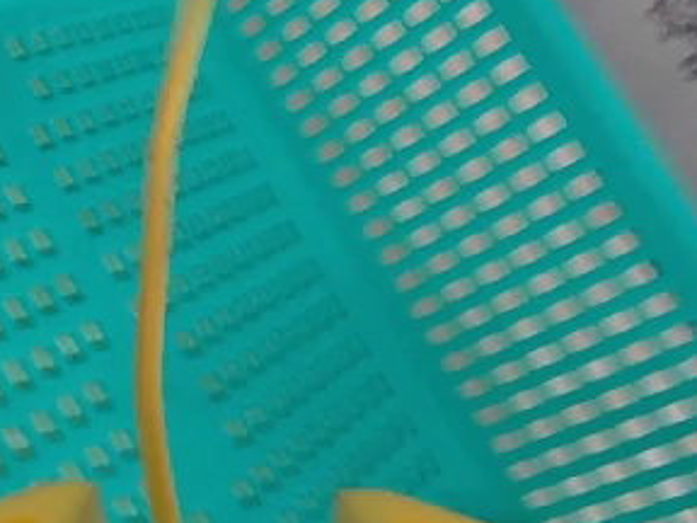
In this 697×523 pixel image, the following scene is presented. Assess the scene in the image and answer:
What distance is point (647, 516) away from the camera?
0.324 metres

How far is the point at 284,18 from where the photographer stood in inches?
12.97

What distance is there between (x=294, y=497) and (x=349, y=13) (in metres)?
0.157

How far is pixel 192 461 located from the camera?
271 millimetres

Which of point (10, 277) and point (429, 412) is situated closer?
point (10, 277)

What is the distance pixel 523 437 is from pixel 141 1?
19.9cm

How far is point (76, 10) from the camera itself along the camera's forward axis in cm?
30.4

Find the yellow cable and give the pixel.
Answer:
(156, 323)

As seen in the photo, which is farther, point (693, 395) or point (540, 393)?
point (540, 393)

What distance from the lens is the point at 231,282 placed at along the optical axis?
305mm

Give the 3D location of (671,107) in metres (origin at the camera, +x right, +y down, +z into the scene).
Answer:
(0.174, -0.085, 0.543)

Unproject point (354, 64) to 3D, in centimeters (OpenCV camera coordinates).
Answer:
(0.2, -6.7, 32.6)

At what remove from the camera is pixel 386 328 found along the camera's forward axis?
0.340 m

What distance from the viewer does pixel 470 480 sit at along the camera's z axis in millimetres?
339

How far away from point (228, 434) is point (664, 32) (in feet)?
1.210

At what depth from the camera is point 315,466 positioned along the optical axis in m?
0.299

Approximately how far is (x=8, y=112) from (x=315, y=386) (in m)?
0.129

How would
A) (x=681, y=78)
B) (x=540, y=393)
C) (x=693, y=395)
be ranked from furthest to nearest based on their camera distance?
(x=681, y=78), (x=540, y=393), (x=693, y=395)
